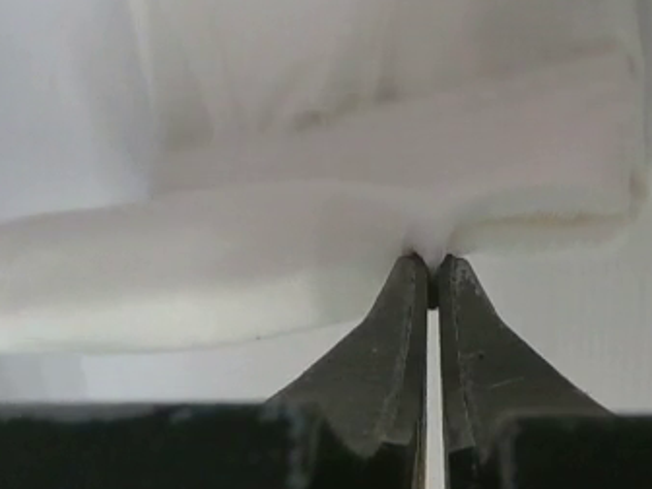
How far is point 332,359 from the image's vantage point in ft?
0.319

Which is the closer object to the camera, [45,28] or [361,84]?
[361,84]

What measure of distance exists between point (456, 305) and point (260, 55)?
0.287 m

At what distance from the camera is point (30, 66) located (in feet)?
1.610

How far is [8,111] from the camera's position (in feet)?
1.683

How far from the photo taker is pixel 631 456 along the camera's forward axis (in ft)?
0.110

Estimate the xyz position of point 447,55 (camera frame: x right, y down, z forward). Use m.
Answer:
(0.052, -0.081, 0.319)

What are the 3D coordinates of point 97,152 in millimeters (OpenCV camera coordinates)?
(-131, -55, 471)

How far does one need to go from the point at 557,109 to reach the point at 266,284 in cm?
15.9

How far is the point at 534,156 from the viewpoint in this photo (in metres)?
0.293

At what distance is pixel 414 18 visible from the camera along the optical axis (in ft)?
1.063

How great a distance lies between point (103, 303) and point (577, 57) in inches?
7.59

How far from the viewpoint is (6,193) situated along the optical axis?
535mm

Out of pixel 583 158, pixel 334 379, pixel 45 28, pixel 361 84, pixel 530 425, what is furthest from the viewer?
pixel 45 28

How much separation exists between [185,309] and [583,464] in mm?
175

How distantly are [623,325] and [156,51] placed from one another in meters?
0.277

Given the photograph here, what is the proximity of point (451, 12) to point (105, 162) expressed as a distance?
0.242 metres

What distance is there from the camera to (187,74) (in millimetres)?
411

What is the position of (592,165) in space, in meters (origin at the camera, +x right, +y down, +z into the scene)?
(0.102, -0.030, 0.283)

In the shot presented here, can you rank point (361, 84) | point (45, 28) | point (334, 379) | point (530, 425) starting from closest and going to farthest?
point (530, 425) < point (334, 379) < point (361, 84) < point (45, 28)

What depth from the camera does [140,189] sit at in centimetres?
45.5

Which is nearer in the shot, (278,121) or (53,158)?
(278,121)

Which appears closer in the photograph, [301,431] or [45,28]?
[301,431]
